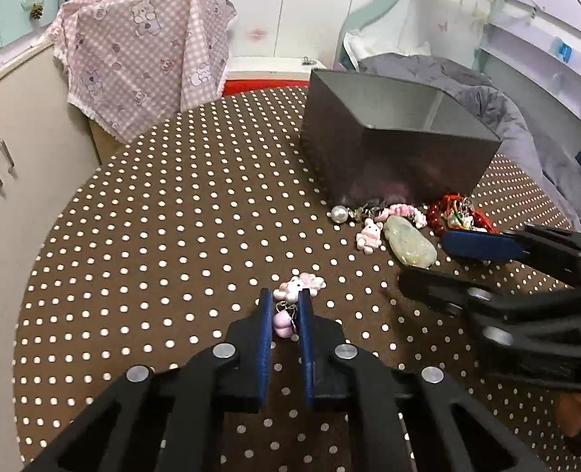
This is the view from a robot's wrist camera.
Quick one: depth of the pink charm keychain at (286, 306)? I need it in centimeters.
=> About 12.9 centimeters
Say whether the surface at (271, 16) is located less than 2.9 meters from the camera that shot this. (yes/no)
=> Yes
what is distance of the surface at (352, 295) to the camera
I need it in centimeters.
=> About 14.8 centimeters
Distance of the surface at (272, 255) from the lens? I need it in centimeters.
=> About 15.8 centimeters
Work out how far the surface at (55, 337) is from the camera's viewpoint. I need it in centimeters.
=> About 10.3 centimeters
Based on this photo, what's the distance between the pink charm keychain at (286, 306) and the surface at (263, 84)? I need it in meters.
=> About 1.338 meters
